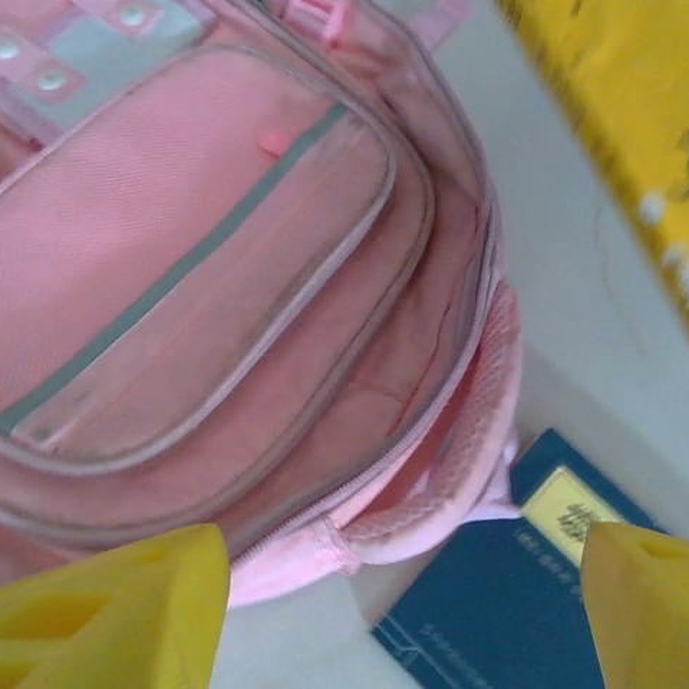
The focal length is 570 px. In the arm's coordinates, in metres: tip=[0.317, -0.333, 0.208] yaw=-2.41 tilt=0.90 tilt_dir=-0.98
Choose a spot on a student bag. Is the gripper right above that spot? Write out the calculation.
Student bag: at (194, 287)
Going straight down, the gripper lands at: (336, 590)
Error right in the image ≈ -0.068 m
Error up in the image ≈ 0.116 m
Image right, in the arm's axes = (cos(yaw), sin(yaw)) = (cos(-2.41), sin(-2.41)) = (-0.744, -0.668)
Image up, in the arm's axes = (-sin(yaw), cos(yaw)) = (0.668, -0.744)
Move = error right × image right + error up × image up = -0.068 × (-0.744, -0.668) + 0.116 × (0.668, -0.744) = (0.128, -0.041) m
Target = tip + move = (0.317, -0.333) + (0.128, -0.041) = (0.445, -0.374) m
Length of the move = √(0.128² + (-0.041)²) = 0.134 m
Lined up (within 0.02 m)? 0.134 ≥ 0.02, so no
